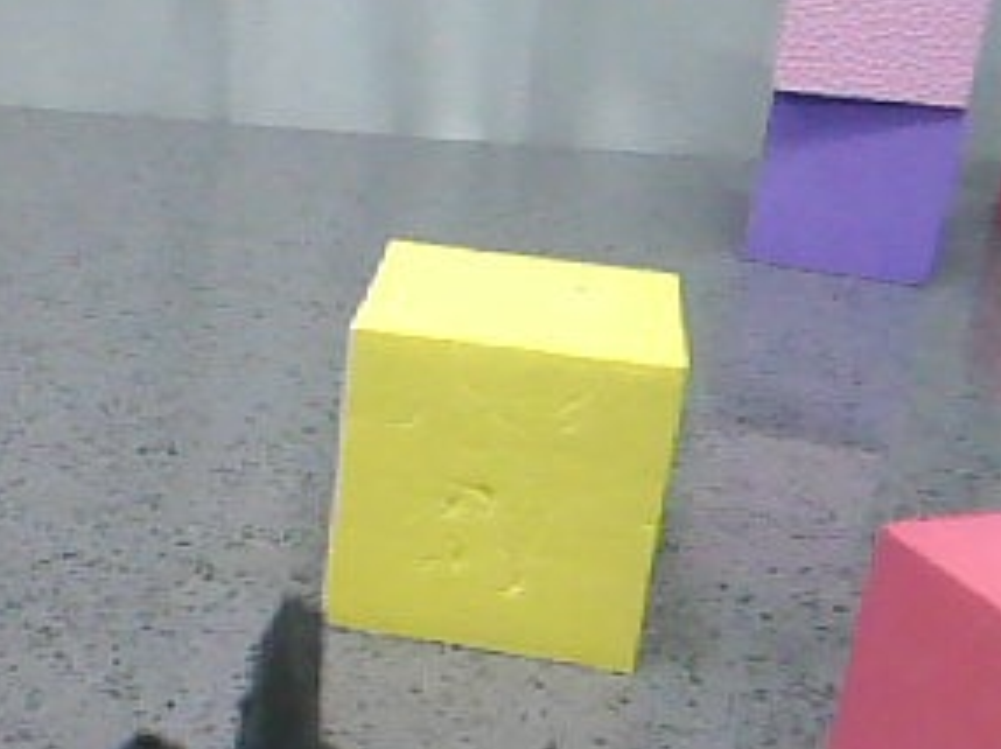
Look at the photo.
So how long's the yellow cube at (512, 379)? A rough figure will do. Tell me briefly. Roughly 8 centimetres.
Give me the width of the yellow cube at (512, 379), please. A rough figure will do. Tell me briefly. Something like 6 centimetres.
